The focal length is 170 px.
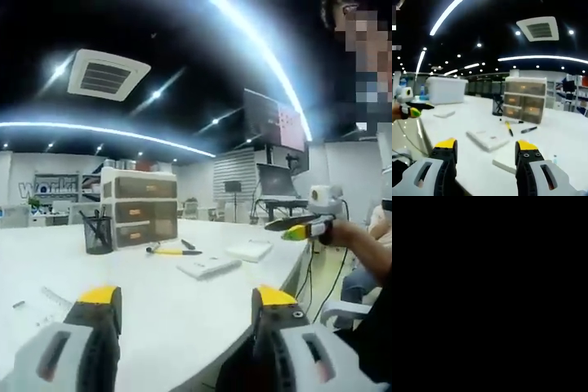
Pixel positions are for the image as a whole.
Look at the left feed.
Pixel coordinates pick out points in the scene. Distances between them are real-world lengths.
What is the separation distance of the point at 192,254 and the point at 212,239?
8.12 inches

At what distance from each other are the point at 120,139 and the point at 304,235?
4.964 metres

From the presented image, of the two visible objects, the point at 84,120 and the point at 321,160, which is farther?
the point at 321,160

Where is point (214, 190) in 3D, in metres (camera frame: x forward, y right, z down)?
(5.714, 0.610, -0.177)

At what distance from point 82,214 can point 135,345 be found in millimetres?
384

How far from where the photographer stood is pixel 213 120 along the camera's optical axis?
11.978 feet

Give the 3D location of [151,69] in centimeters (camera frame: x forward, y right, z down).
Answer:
(195.8, -61.4, -187.5)

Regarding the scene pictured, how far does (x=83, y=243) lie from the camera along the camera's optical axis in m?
0.491

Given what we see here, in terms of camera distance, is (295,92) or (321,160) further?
(321,160)

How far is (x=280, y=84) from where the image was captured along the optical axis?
86.83 inches

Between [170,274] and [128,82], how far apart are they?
239.0cm

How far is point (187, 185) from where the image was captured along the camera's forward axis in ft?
20.437

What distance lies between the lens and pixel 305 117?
297.1cm

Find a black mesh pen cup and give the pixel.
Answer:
[97,234]

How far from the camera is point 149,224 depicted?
1.674ft

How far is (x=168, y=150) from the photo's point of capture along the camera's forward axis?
18.173ft

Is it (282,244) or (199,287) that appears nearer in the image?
(199,287)

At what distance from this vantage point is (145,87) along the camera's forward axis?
236.2cm
